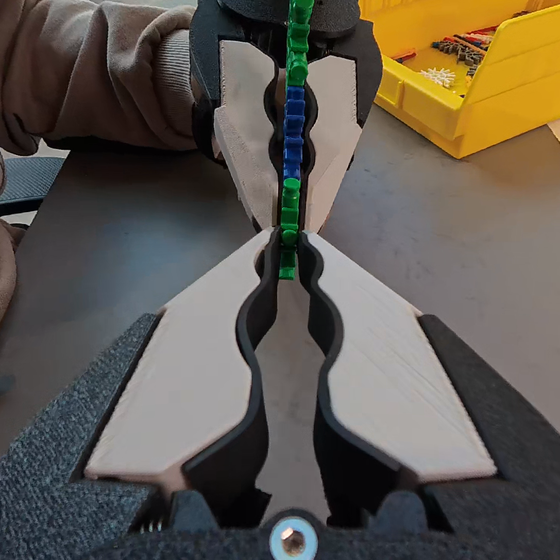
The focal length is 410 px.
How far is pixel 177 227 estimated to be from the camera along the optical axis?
0.31 m

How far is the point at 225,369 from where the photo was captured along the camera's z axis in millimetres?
82

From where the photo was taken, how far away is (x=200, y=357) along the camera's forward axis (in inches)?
3.35

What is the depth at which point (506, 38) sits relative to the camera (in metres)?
0.25

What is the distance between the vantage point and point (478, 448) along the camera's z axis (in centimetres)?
6.7

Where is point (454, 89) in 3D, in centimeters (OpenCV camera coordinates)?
(16.9, -18.3, 39.0)

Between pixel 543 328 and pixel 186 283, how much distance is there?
209 millimetres

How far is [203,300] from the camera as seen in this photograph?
10.2 centimetres

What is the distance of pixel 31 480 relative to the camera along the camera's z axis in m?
0.06

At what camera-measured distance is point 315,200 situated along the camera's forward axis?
0.17m

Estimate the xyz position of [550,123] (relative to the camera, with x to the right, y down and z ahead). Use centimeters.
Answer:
(23.3, -13.4, 34.5)

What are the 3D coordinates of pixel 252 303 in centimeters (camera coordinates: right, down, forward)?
(-0.6, 0.6, 10.1)

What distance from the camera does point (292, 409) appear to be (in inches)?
8.10
